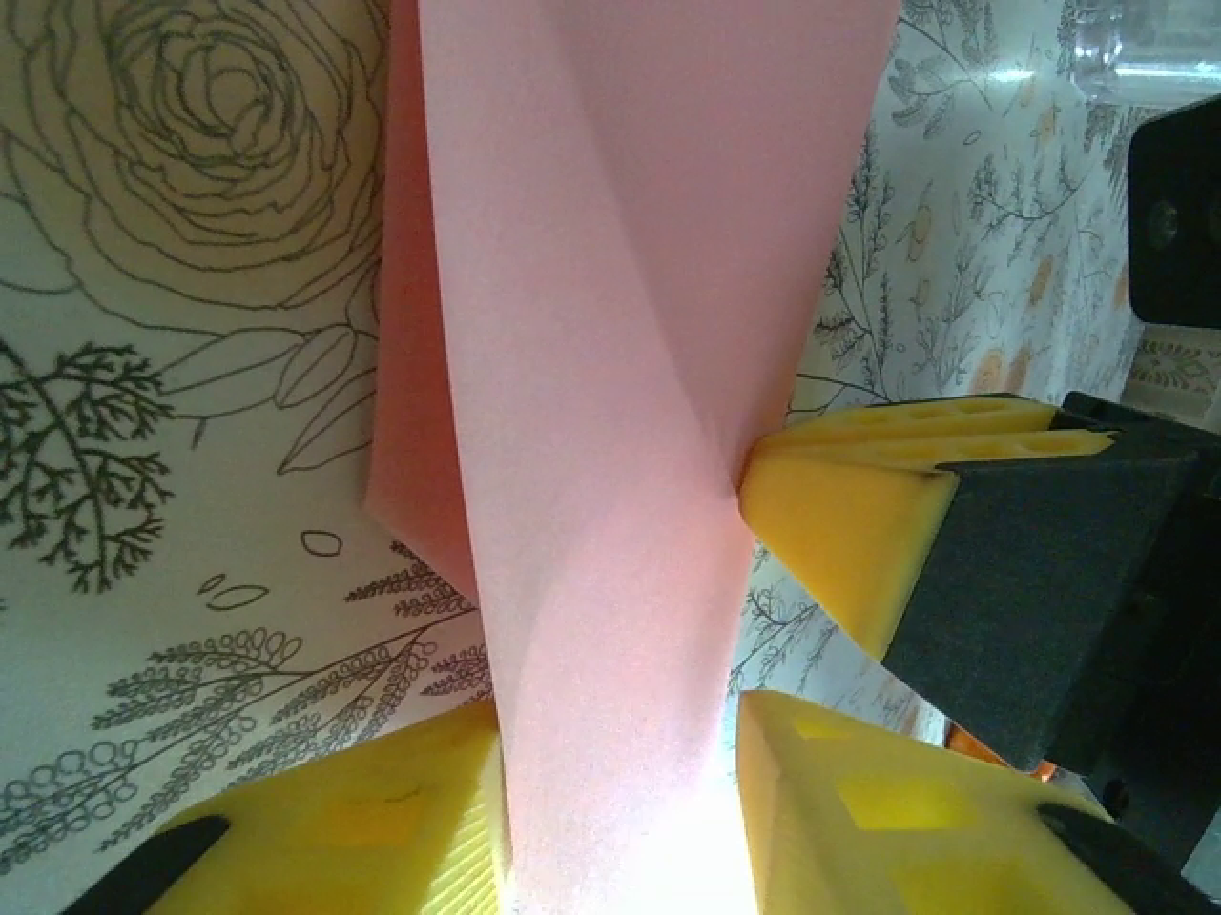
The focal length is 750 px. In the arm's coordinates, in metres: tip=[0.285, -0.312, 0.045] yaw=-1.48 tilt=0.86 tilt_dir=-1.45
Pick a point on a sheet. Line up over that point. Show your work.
Sheet: pixel (630, 382)
Going straight down, the gripper lands at: (494, 645)
Offset right in the picture: about 0.031 m
Offset up in the picture: about 0.032 m
Picture right, in the arm's axes = (cos(yaw), sin(yaw)) = (cos(-1.48), sin(-1.48)) = (0.091, -0.996)
Picture up, in the arm's axes = (-sin(yaw), cos(yaw)) = (0.996, 0.091)
Move = offset right * picture right + offset up * picture up = 0.031 * (0.091, -0.996) + 0.032 * (0.996, 0.091) = (0.035, -0.028) m
Target = tip + move = (0.285, -0.312) + (0.035, -0.028) = (0.320, -0.340) m
Distance to move = sqrt(0.035^2 + (-0.028)^2) = 0.045 m
Lined up before the move (within 0.02 m)? 0.045 >= 0.02, so no
